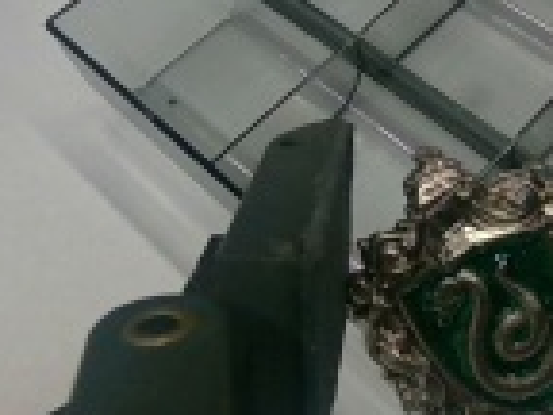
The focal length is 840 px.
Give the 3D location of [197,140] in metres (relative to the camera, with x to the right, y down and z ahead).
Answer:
(-0.023, -0.021, 0.267)

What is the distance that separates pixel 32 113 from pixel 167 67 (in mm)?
47

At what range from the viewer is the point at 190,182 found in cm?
26.1

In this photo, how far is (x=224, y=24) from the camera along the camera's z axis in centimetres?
28.5

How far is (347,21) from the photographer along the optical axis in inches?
10.80

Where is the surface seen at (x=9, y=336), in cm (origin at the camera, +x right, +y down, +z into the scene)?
(-7.2, 3.5, 25.0)

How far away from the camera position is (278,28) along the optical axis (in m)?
0.28

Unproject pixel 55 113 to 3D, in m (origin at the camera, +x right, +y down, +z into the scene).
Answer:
(-0.071, -0.032, 0.288)

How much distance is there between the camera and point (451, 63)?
0.839ft

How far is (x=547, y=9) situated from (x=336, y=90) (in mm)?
75

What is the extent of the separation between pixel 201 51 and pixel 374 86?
0.06 m

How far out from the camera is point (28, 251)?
26.3cm

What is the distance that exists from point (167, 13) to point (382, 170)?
0.284ft

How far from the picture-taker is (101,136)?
10.96 inches

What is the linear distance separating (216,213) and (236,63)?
5.5 cm

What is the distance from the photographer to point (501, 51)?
0.832 ft

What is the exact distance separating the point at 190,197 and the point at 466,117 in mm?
88

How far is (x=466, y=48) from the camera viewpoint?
0.844 feet
